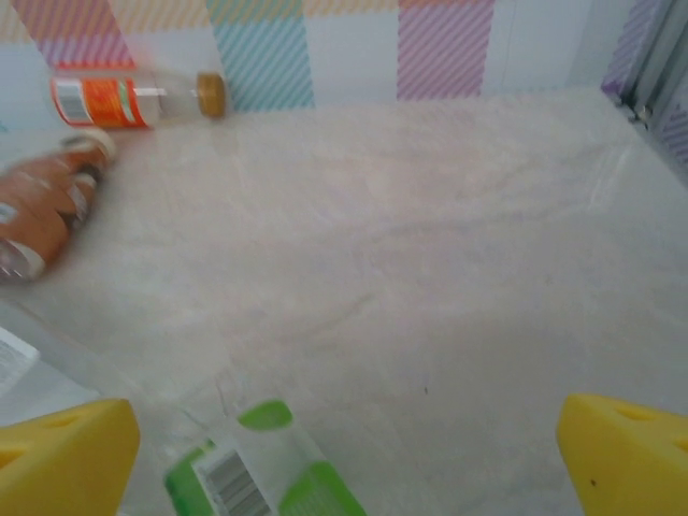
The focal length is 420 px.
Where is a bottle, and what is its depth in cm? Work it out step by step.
Position in the image: (127, 97)
Edge pixels: (52, 98), (225, 98)
Span in pixels = 225 − 52 = 173 px
Actual span ≈ 15.6 cm
Depth = focal length × actual span / span in pixels = 420 × 15.6 / 173 = 37.9 cm
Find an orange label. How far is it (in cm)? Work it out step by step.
Position in the image: (103, 102)
Edge pixels: (55, 102), (137, 102)
Span in pixels = 137 − 55 = 82 px
Actual span ≈ 7.6 cm
Depth = focal length × actual span / span in pixels = 420 × 7.6 / 82 = 38.9 cm
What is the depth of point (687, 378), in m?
0.217
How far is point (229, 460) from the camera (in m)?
0.151
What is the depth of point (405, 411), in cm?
21.7
